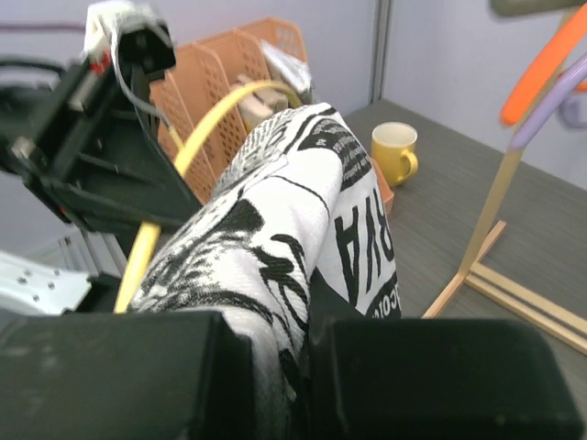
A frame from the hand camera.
Operator: Can you measure the spot at [271, 226] to the spot at [294, 92] in centimetres? No need to be exact. Don't use digits.
Robot: Forty-six centimetres
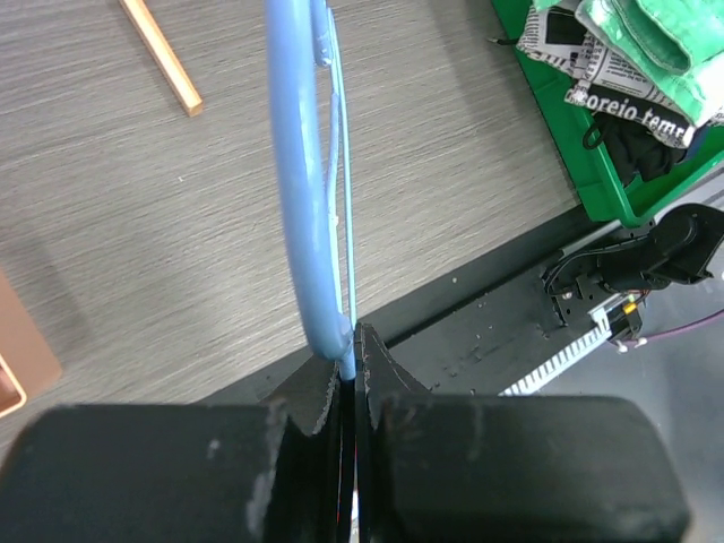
Operator: Can you measure the spot at [20, 206] to the spot at [153, 325] in centimetres? No need to be exact. Don't use digits.
Robot: Thirteen centimetres
